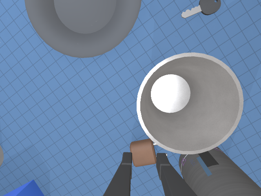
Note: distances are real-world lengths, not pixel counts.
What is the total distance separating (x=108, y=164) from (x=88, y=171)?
0.04 m

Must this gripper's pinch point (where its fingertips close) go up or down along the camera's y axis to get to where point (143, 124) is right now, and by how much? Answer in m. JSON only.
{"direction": "up", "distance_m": 0.030}

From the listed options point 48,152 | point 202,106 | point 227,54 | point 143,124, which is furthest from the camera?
point 48,152

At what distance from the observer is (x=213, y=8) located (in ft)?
0.63

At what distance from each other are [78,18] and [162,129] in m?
0.18

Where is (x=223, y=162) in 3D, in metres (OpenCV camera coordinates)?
(0.101, 0.070, 0.164)

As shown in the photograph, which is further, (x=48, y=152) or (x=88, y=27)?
(x=48, y=152)

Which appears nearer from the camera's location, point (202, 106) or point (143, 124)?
point (143, 124)

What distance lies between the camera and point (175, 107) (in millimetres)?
212

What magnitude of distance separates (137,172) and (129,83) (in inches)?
5.46

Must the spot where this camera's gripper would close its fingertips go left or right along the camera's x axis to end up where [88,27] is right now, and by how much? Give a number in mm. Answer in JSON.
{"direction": "left", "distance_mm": 70}

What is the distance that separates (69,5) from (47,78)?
0.11 meters

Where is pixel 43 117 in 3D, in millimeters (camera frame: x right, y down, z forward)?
(-136, 31, 237)

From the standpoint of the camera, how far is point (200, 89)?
179 millimetres

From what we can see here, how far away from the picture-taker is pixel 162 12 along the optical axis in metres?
0.20

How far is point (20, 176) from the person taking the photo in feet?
0.84

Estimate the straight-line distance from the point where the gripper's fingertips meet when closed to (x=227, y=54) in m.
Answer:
0.18

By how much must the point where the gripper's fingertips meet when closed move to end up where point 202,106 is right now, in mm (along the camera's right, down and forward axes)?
(72, -43, 45)

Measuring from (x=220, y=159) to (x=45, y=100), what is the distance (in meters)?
0.25

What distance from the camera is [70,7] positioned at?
8.11 inches

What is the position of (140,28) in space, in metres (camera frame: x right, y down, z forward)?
(0.013, -0.094, 0.206)

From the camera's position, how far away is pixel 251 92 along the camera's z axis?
204 mm

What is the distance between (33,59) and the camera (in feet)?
0.74

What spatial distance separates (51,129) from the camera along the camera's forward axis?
23.9cm

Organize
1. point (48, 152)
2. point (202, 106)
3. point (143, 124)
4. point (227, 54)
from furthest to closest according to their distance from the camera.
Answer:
point (48, 152), point (227, 54), point (202, 106), point (143, 124)

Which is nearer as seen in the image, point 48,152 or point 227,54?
point 227,54

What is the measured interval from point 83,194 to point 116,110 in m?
0.15
